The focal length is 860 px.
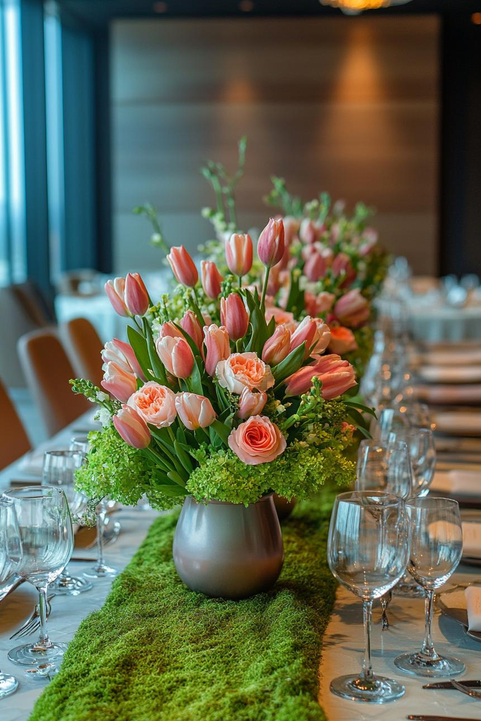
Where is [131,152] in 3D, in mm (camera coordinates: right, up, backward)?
(-1231, 2339, -9659)

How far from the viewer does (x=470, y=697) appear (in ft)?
3.45

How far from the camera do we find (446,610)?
4.11 feet

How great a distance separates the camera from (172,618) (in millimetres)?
1209

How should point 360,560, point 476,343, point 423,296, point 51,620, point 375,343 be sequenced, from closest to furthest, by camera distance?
1. point 360,560
2. point 51,620
3. point 375,343
4. point 476,343
5. point 423,296

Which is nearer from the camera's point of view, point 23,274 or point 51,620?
point 51,620

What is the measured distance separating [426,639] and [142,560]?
51cm

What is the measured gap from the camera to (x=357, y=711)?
102cm

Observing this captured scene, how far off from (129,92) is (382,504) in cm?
921

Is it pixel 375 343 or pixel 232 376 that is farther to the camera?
pixel 375 343

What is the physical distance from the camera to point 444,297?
6615mm

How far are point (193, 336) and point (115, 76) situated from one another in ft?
29.3

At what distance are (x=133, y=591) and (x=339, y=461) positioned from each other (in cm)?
38

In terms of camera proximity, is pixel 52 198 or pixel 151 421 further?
pixel 52 198

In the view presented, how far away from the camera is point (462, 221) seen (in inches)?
385

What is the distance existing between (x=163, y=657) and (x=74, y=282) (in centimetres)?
718

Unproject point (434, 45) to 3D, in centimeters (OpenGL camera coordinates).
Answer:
(206, 336, -915)

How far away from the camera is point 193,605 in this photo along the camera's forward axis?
4.12 ft

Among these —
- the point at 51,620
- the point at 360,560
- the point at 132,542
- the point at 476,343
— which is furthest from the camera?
the point at 476,343

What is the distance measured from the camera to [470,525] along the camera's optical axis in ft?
5.15

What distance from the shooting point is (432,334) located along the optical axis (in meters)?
5.97

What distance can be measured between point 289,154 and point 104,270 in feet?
8.43

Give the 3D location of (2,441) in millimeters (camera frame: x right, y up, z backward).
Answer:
(-689, -234, -2488)
